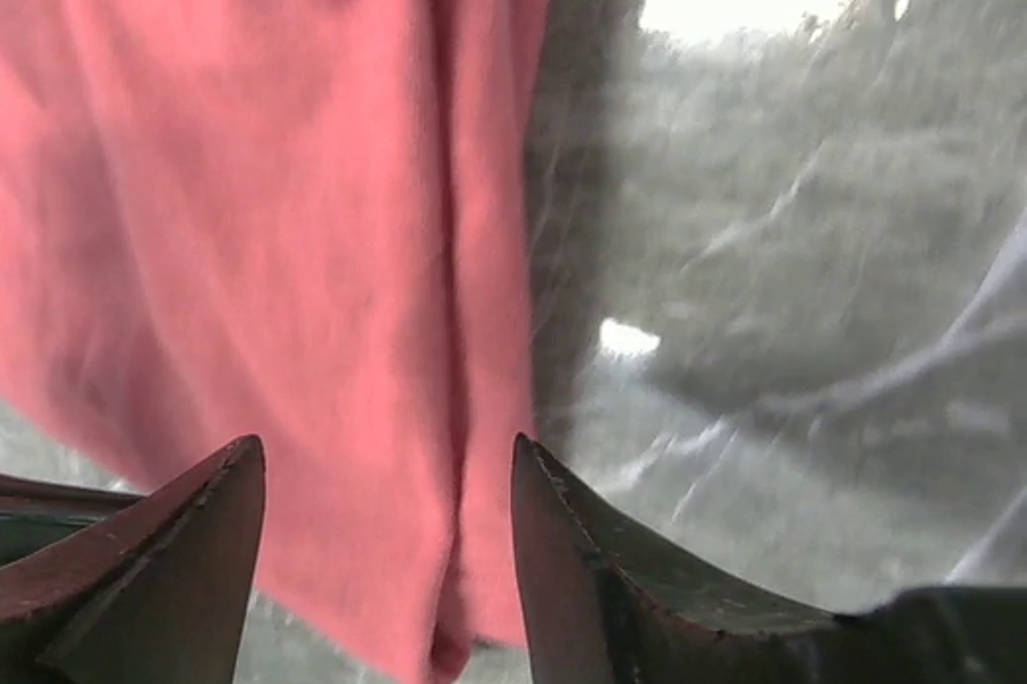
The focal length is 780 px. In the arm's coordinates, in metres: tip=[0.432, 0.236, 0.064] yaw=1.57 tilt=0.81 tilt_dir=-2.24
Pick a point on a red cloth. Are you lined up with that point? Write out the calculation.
Red cloth: at (213, 286)
Spot straight below the gripper: (498, 390)
Offset right in the picture ≈ -0.101 m
Offset up in the picture ≈ 0.005 m
Picture right, in the arm's axes = (cos(yaw), sin(yaw)) = (cos(1.57), sin(1.57)) = (0.001, 1.000)
Picture up, in the arm's axes = (-sin(yaw), cos(yaw)) = (-1.000, 0.001)
Move = offset right × picture right + offset up × picture up = -0.101 × (0.001, 1.000) + 0.005 × (-1.000, 0.001) = (-0.005, -0.101) m
Goal = tip + move = (0.432, 0.236) + (-0.005, -0.101) = (0.427, 0.135) m
Length of the move = √((-0.005)² + (-0.101)²) = 0.101 m
Lined up (within 0.02 m)? 0.101 ≥ 0.02, so no
